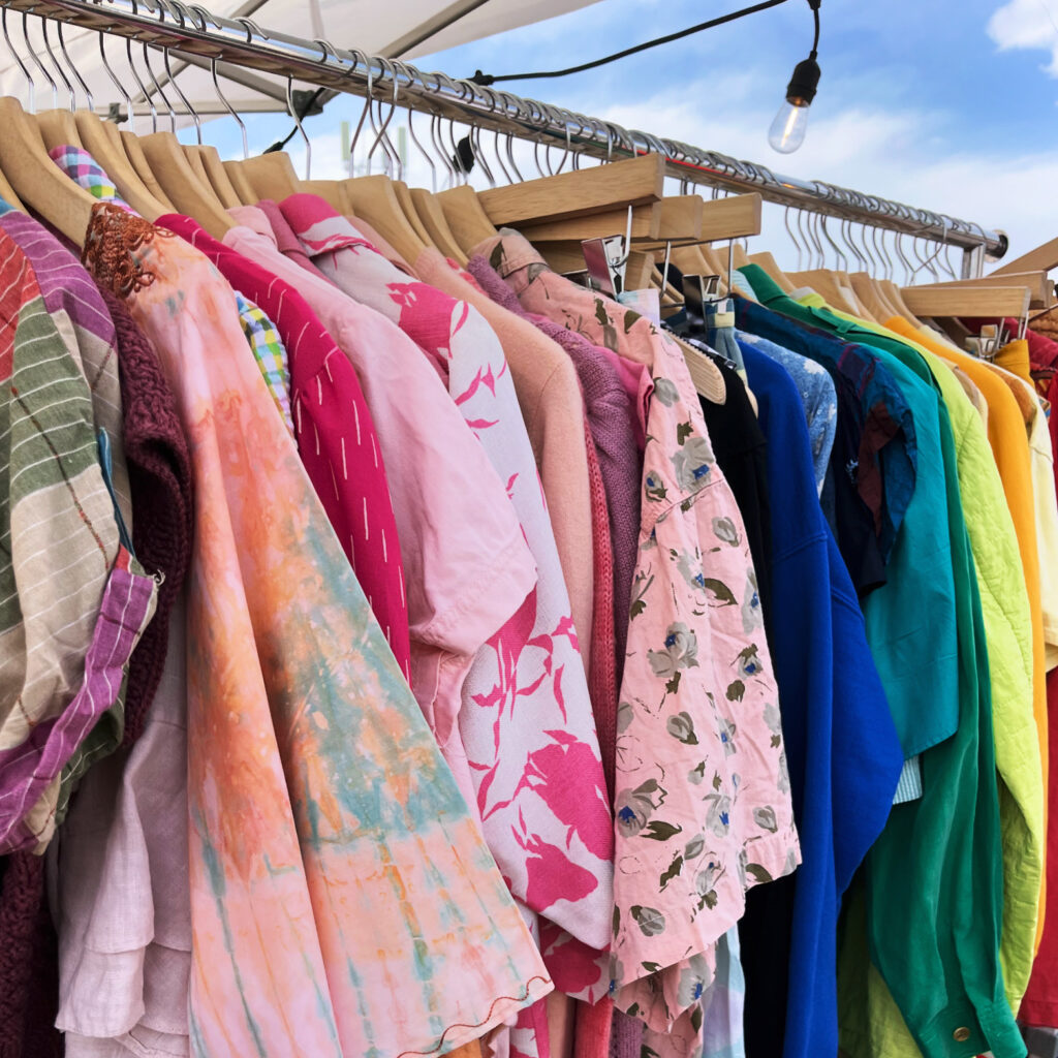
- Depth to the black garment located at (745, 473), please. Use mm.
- Looks like 1449 millimeters.
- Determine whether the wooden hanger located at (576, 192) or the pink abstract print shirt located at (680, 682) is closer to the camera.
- That would be the pink abstract print shirt.
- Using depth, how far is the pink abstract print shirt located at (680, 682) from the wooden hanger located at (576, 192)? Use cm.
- approx 54.9 centimeters
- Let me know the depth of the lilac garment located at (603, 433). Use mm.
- The lilac garment located at (603, 433) sits about 1350 millimeters away.
